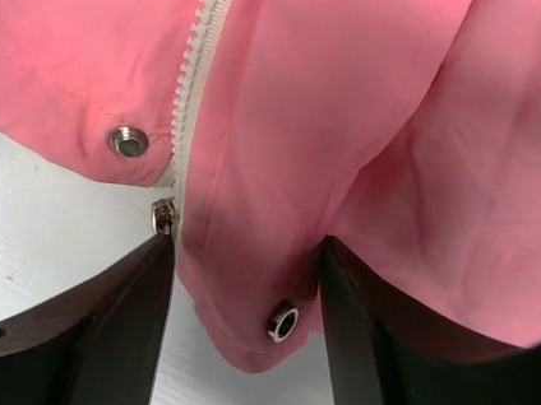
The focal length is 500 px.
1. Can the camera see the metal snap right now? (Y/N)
Y
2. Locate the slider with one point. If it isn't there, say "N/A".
(162, 215)
